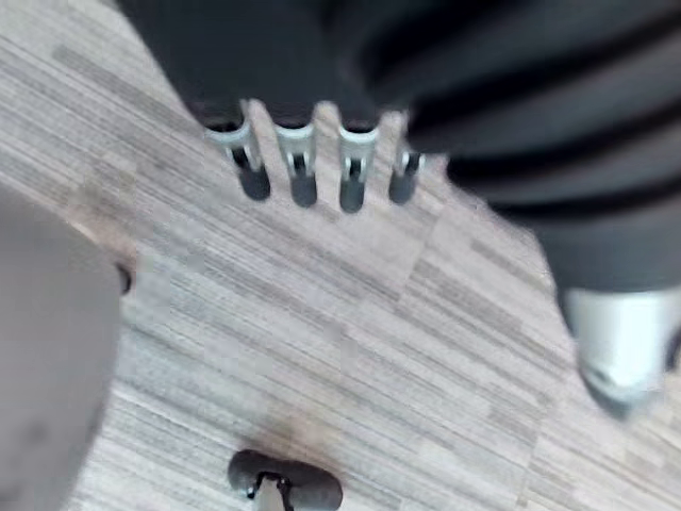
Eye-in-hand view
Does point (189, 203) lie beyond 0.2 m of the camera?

yes

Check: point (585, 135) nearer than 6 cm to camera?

no

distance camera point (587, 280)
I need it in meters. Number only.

0.142

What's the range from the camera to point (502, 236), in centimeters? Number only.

71.4

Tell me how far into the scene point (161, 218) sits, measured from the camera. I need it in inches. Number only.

20.9

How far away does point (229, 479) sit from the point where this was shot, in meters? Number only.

0.496

